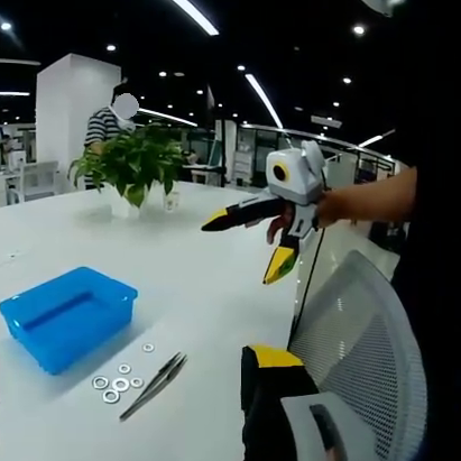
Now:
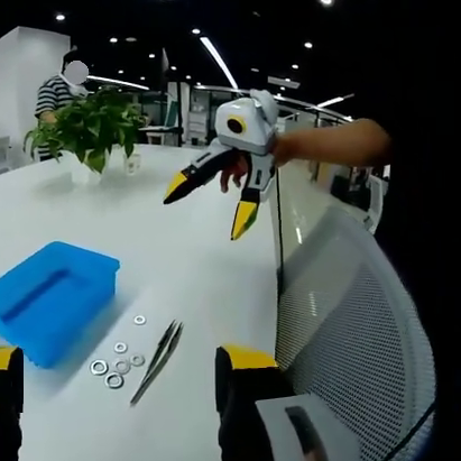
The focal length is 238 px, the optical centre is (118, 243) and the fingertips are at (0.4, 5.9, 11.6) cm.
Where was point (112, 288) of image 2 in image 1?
[129, 315]
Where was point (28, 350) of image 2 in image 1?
[40, 355]
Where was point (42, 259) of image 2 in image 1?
[68, 280]
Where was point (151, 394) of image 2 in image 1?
[143, 413]
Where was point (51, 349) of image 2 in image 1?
[61, 360]
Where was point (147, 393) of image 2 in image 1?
[138, 412]
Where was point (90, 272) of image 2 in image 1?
[110, 297]
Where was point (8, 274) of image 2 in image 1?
[35, 288]
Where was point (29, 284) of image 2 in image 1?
[54, 300]
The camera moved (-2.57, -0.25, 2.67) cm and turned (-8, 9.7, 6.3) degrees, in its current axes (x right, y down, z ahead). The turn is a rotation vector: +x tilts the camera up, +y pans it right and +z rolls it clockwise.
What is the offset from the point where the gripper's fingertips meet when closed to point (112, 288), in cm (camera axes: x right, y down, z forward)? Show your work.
Same point in image 1: (129, 315)
Lens distortion: small
Without the rotation = (129, 315) rotated by (8, -9.7, -6.3) degrees = (95, 281)
Disparity in x = 95 - 112 = -17 px
Pixels from centre = 95 - 118 = -23 px
Depth = (focal length * move right - pixels from centre * move ahead) / disparity = (238 * (-2.57) - (-23) * 2.67) / (-17) = (-611.66 - (-61.41)) / (-17) = -550.25 / (-17) = 32.4 cm
Right of the camera = (x - centre x) * depth / focal length = (112 - 118) * 32.4 / 238 = -0.8 cm
Down from the camera = (y - centre y) * depth / focal length = (288 - 243) * 32.4 / 238 = 6.1 cm
Offset = (right, down, depth) - fingertips = (-0.8, 6.1, 32.4) - (0.4, 5.9, 11.6) = (-1.2, 0.2, 20.8) cm
Between the fingers? no
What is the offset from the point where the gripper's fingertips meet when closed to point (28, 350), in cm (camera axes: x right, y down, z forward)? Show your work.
Same point in image 1: (40, 355)
Lens distortion: too large to triangulate
Estimated depth ≈ 20.3 cm
Right of the camera ≈ -8.7 cm
Down from the camera ≈ 10.4 cm
Offset = (right, down, depth) - fingertips = (-8.7, 10.4, 20.3) - (0.4, 5.9, 11.6) = (-9.1, 4.5, 8.7) cm
Between the fingers? no
